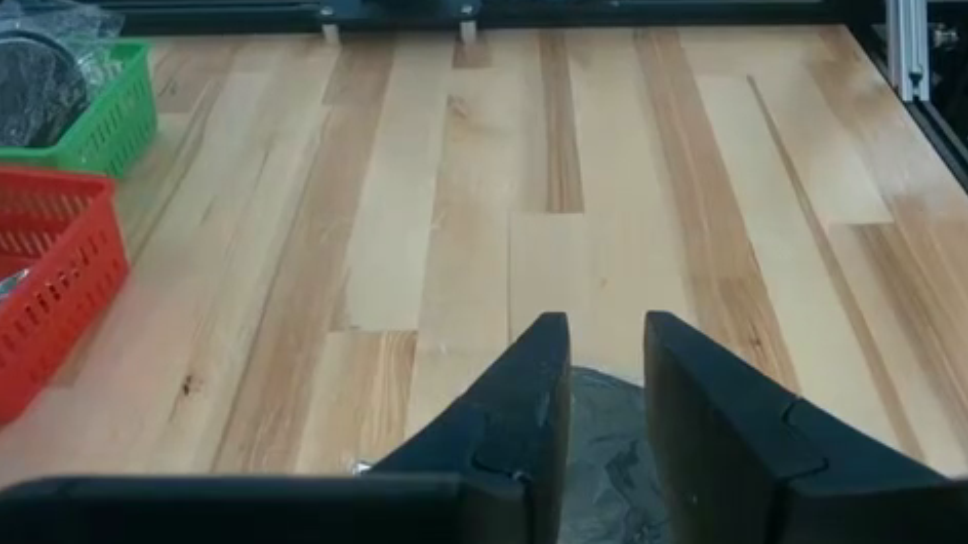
[INFO] the green basket at (x=105, y=140) offset from gripper (L/R): 27 cm to the left.
[INFO] distance, fingertips to the red basket at (x=31, y=216): 36 cm.
[INFO] the green basket at (x=105, y=140) approach-axis distance ahead of gripper: 27 cm.
